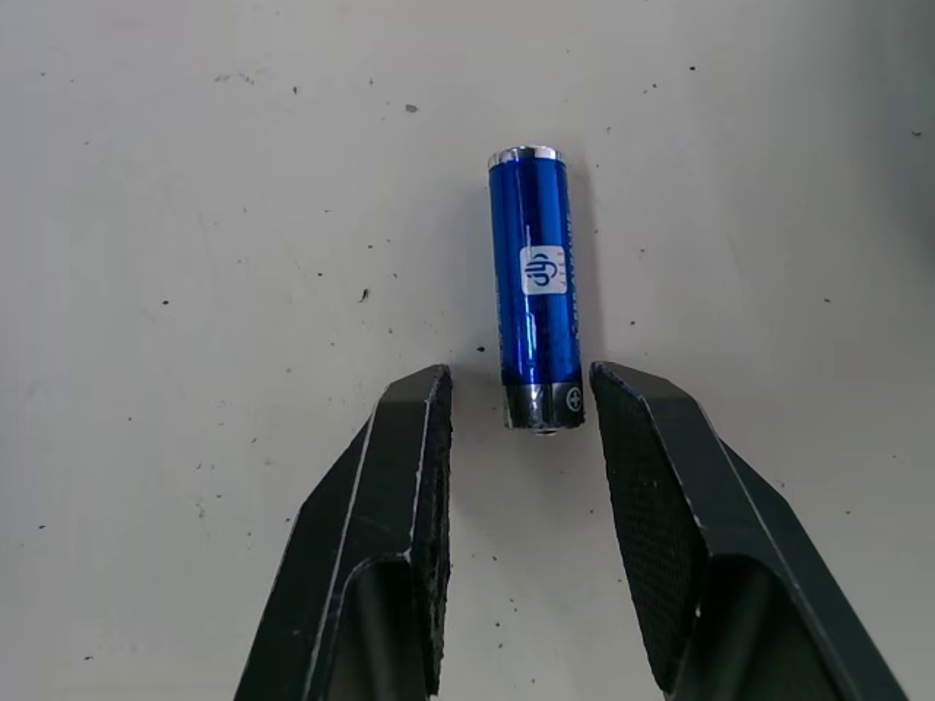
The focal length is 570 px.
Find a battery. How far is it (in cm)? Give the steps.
Pixel: (536, 285)
Edges: (527, 146), (545, 433)
Size in pixels = √((545 - 527)² + (433 - 146)²) = 288 px
Actual size ≈ 4.9 cm
Depth = focal length · actual size / size in pixels = 570 · 4.9 / 288 = 9.7 cm
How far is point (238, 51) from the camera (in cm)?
10.1
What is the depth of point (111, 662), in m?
0.097
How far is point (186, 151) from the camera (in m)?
0.100
